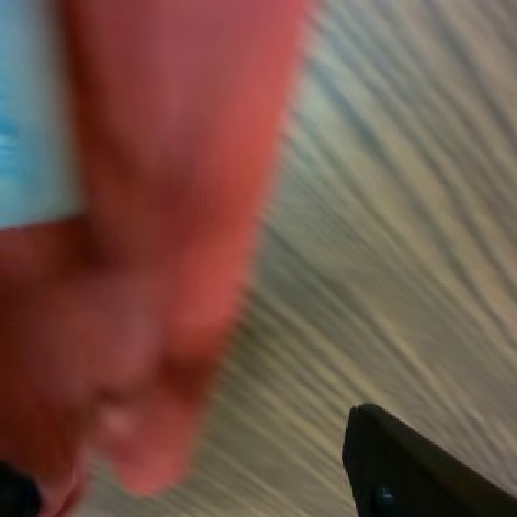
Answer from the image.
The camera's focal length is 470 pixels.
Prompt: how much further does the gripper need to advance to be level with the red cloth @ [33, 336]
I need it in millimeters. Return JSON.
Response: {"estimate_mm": 26}

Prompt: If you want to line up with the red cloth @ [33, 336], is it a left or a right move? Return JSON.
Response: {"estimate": "left"}

